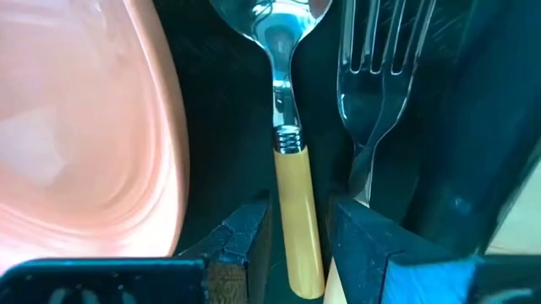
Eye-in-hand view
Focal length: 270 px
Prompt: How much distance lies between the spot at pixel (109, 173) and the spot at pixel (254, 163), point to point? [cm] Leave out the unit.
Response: 8.2

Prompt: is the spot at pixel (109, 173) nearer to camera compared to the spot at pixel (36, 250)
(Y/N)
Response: Y.

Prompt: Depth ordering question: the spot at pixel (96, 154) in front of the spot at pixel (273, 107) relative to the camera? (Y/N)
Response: N.

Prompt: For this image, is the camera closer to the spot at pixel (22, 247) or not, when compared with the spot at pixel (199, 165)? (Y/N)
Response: N.

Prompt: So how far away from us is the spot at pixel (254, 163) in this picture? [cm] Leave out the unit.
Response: 11.9

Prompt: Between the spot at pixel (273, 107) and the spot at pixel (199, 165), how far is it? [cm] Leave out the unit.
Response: 4.8

